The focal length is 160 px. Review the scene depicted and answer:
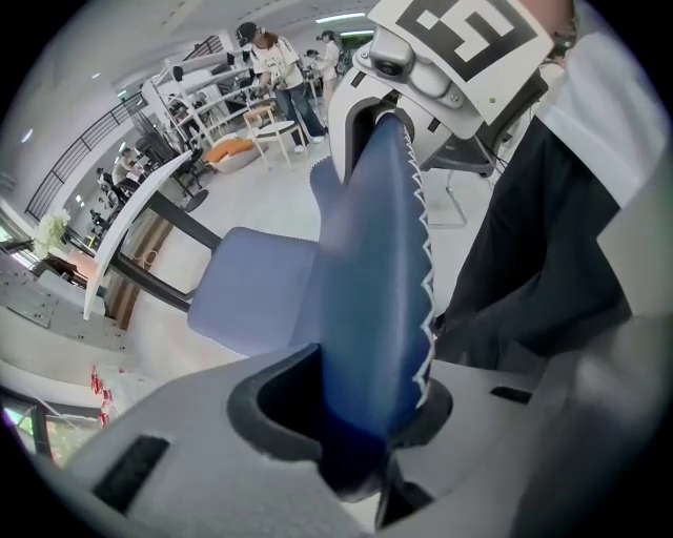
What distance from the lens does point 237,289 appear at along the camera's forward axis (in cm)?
39.6

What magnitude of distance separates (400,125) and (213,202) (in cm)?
219.1

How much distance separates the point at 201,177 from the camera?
200.1 cm

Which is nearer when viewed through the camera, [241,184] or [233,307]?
[233,307]

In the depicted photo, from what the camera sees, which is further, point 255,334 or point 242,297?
point 242,297

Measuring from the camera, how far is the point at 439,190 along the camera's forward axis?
1.112 meters

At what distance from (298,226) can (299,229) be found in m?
0.034

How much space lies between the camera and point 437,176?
119.8 centimetres

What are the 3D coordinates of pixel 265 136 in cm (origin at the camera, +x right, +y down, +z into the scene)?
(-67.1, -125.4, 118.6)

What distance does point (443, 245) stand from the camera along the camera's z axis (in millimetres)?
902

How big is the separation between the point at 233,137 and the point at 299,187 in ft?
5.961

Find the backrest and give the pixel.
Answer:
(373, 285)

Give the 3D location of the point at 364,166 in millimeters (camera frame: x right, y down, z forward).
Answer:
(24, -85, 119)

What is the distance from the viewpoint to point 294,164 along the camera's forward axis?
157.7 cm

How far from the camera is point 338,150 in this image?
0.448 feet

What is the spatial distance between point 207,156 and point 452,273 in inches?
121.99

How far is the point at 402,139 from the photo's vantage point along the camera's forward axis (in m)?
0.091

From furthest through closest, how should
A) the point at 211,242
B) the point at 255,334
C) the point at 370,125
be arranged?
the point at 211,242 → the point at 255,334 → the point at 370,125
